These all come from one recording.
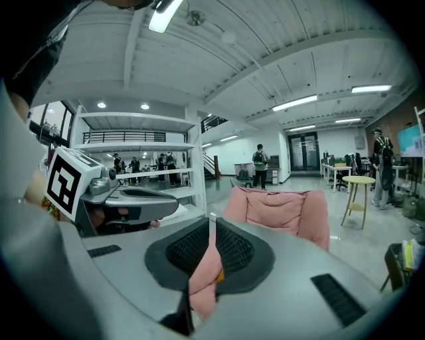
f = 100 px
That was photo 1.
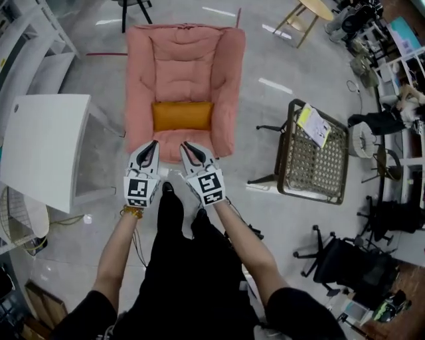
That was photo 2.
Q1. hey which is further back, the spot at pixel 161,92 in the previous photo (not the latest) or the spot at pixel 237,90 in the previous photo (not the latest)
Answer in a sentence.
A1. Of the two, the spot at pixel 161,92 in the previous photo (not the latest) and the spot at pixel 237,90 in the previous photo (not the latest), the farther is the spot at pixel 237,90 in the previous photo (not the latest).

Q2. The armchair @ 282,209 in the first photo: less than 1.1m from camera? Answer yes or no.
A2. Yes

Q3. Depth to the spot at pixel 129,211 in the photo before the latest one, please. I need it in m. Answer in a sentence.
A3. The spot at pixel 129,211 in the photo before the latest one is at a depth of 0.10m.

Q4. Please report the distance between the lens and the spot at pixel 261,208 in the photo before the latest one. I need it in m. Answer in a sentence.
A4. The spot at pixel 261,208 in the photo before the latest one lies at roughly 0.61m from the camera.

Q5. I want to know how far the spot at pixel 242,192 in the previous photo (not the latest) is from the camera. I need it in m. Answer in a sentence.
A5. The camera sees the spot at pixel 242,192 in the previous photo (not the latest) at a depth of 0.76m.

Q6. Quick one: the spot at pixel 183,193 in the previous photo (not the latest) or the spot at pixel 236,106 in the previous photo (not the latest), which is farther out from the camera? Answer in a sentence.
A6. Comparing the spot at pixel 183,193 in the previous photo (not the latest) and the spot at pixel 236,106 in the previous photo (not the latest), the more distant object is the spot at pixel 236,106 in the previous photo (not the latest).

